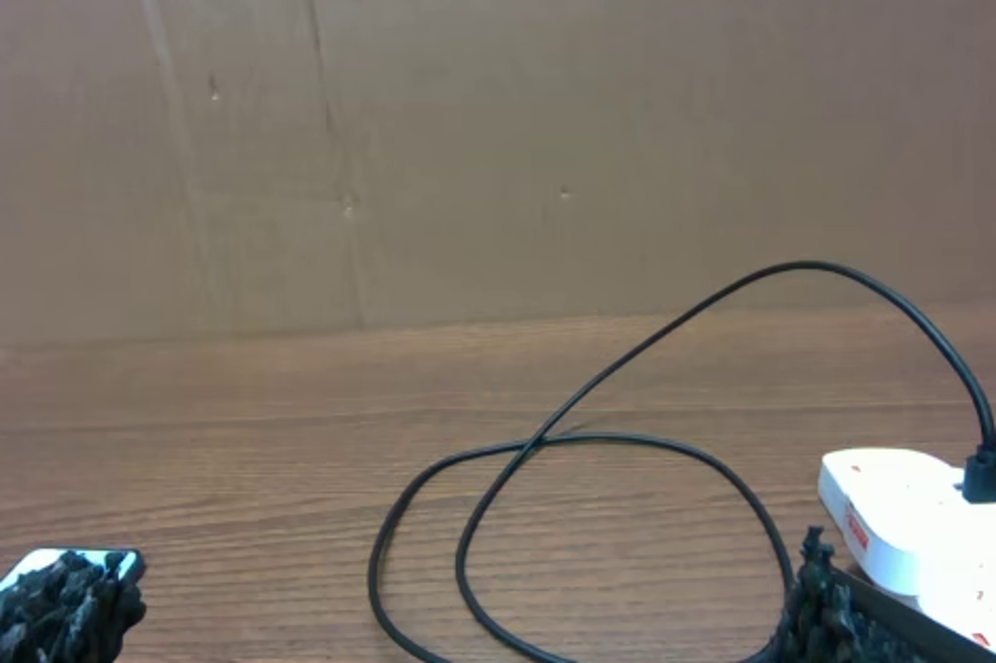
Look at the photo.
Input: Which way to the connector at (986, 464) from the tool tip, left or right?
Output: right
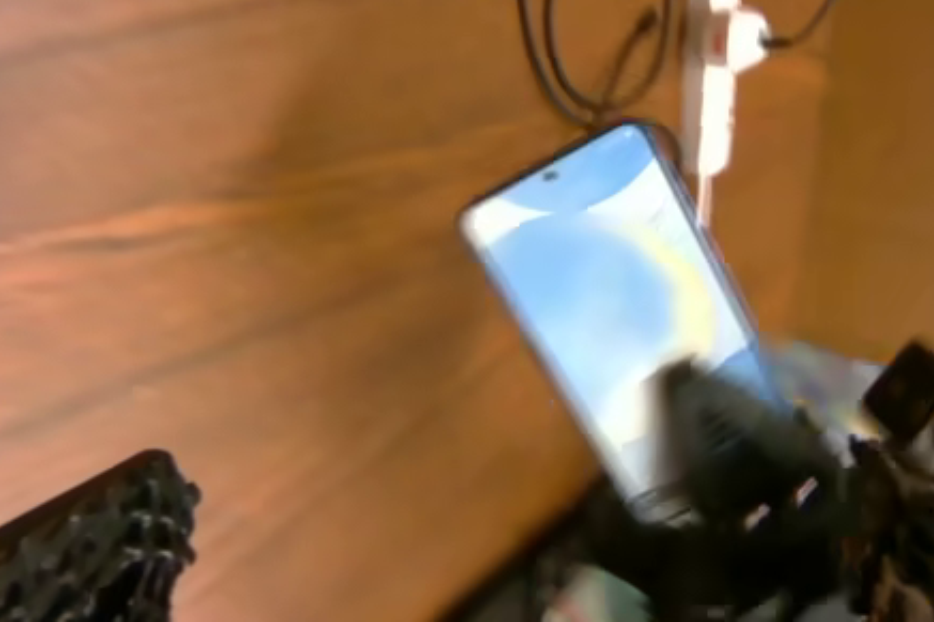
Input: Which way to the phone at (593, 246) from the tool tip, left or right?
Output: right
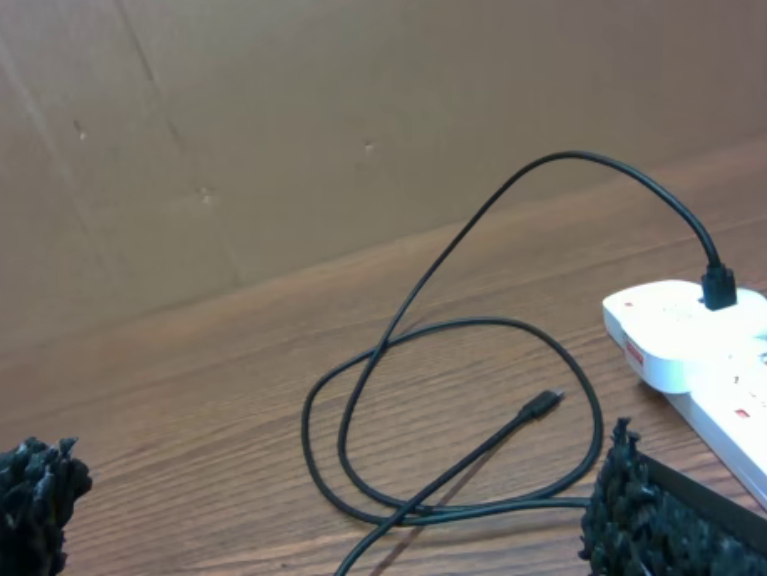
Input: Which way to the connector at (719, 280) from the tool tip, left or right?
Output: right
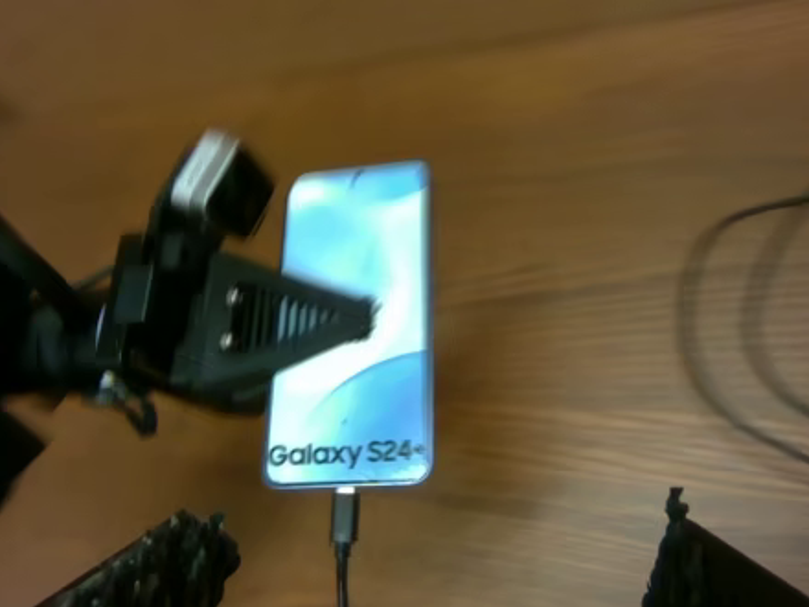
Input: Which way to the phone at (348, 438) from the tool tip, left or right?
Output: left
